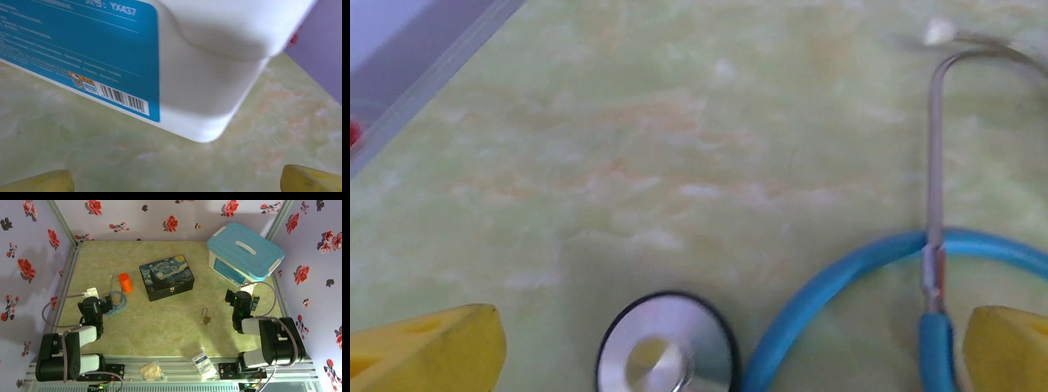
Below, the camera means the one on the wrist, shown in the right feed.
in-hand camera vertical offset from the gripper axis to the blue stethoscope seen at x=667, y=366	Down 45 millimetres.
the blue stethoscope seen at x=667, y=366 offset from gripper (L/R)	Left 19 millimetres.
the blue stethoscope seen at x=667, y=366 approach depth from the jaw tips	17 millimetres.
